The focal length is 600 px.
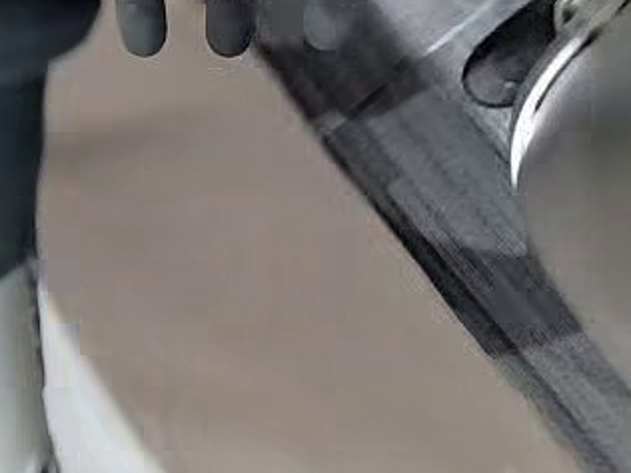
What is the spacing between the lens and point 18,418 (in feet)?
0.233

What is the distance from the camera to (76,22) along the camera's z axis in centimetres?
5.6

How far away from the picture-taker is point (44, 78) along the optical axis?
60 mm

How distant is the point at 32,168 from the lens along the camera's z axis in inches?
2.55
